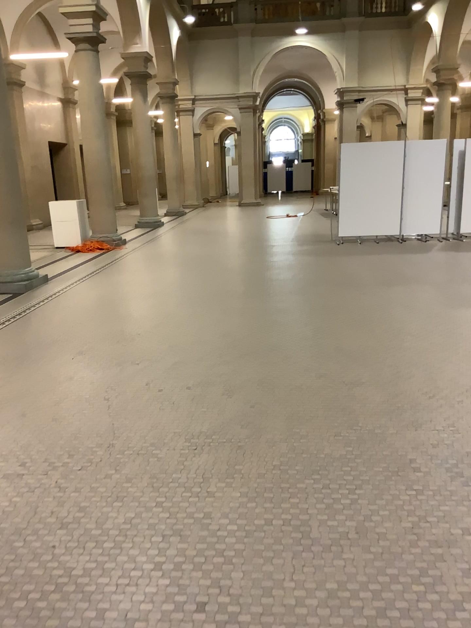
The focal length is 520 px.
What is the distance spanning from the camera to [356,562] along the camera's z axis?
6.68 ft

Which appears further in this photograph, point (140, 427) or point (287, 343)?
point (287, 343)

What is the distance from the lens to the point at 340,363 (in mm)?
4070

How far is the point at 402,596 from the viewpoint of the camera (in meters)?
1.87

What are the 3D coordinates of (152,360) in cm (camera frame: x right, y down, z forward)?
(-68, 44, 428)

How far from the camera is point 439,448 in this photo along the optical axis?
282 centimetres

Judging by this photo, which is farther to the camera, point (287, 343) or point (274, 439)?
point (287, 343)

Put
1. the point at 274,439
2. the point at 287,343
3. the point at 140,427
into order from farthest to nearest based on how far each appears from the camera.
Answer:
the point at 287,343 → the point at 140,427 → the point at 274,439

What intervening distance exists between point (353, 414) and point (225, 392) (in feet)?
2.94

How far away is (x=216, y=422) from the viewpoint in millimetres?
3219

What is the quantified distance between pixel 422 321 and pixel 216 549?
3.48 meters

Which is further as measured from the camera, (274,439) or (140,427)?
(140,427)

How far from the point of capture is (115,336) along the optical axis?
4926 millimetres

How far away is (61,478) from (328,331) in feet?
9.32

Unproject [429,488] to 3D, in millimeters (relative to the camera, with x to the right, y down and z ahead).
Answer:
(929, 864, 2486)

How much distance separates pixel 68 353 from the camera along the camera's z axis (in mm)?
4520

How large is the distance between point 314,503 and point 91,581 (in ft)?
3.33

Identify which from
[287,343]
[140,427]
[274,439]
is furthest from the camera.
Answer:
[287,343]

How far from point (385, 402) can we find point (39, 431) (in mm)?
2185

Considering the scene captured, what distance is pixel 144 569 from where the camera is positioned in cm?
204

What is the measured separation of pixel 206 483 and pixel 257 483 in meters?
0.26

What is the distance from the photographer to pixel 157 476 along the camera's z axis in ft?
8.75

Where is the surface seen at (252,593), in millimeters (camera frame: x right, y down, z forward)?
(66, 1043, 1896)
